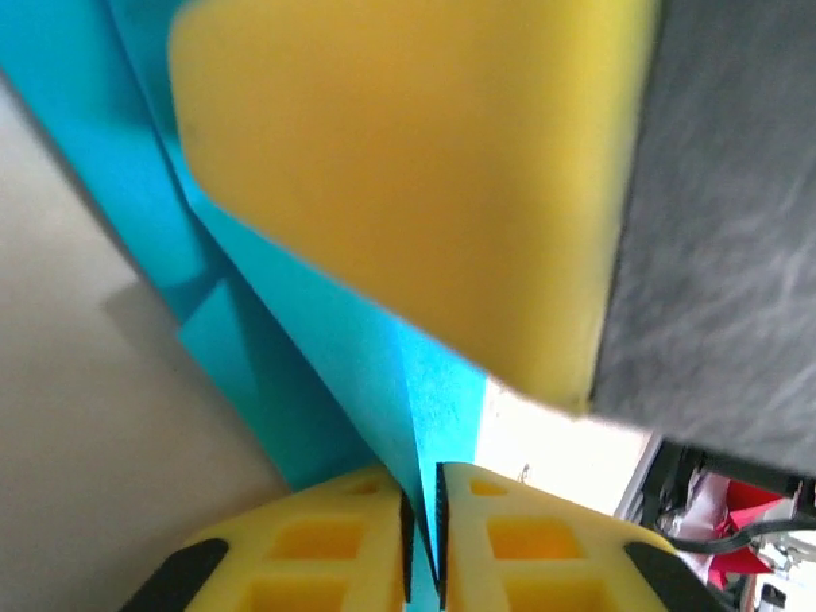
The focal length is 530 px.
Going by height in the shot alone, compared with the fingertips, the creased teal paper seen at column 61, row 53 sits higher.
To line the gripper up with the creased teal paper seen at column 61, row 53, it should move 1.4 inches to the left and 2.8 inches up.
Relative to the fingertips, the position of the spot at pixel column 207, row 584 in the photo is lower.
